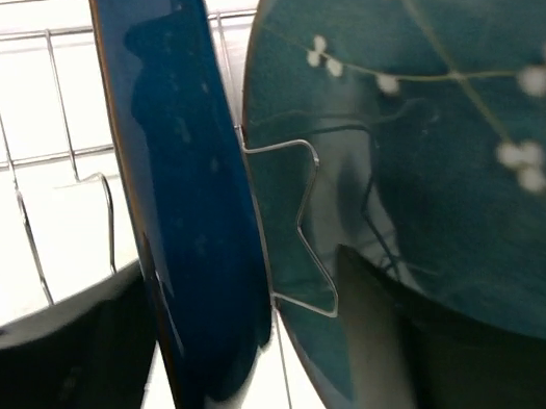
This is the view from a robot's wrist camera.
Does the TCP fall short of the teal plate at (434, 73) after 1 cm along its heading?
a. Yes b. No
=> a
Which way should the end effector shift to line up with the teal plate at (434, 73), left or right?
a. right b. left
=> a
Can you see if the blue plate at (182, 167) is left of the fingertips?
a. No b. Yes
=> b
